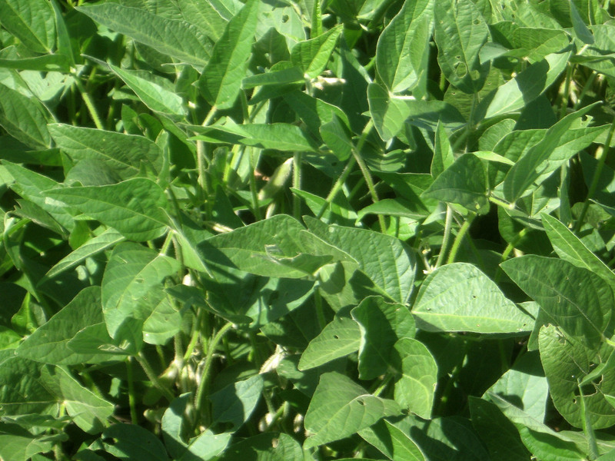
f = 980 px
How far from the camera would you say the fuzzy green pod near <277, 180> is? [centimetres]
About 72 cm.
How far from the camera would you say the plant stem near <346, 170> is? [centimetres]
About 68 cm.
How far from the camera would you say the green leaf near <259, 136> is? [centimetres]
About 63 cm.
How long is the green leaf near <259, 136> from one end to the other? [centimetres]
About 8 cm.
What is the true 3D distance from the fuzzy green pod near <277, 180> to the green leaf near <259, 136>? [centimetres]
About 9 cm.
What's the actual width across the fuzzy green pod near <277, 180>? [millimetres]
About 12 mm.
